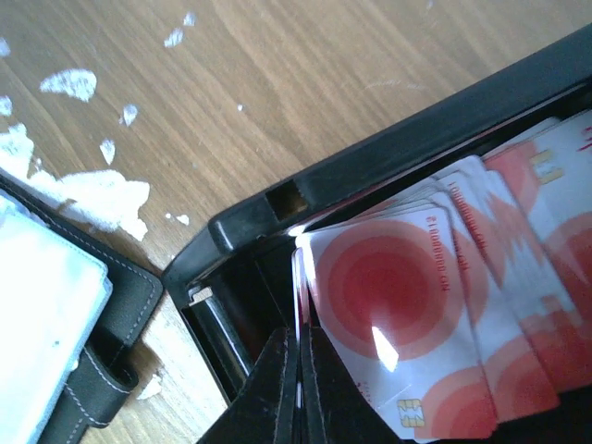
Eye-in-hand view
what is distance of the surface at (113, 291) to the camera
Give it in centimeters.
15.6 cm
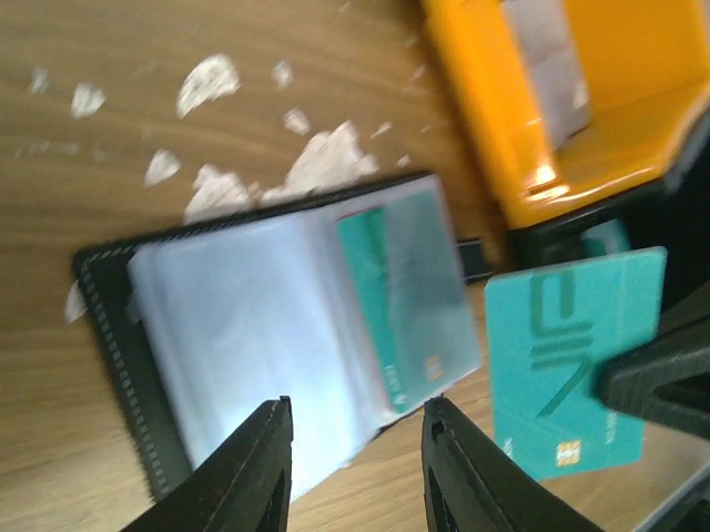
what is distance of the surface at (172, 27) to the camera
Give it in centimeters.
14.5 cm
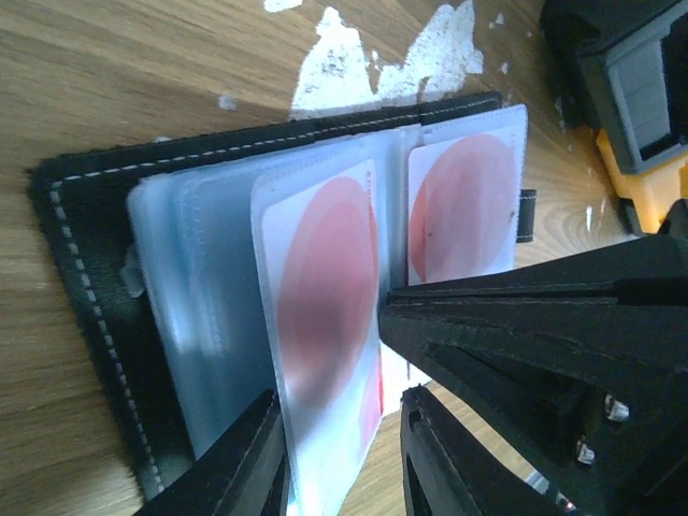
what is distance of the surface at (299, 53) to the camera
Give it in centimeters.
9.7 cm
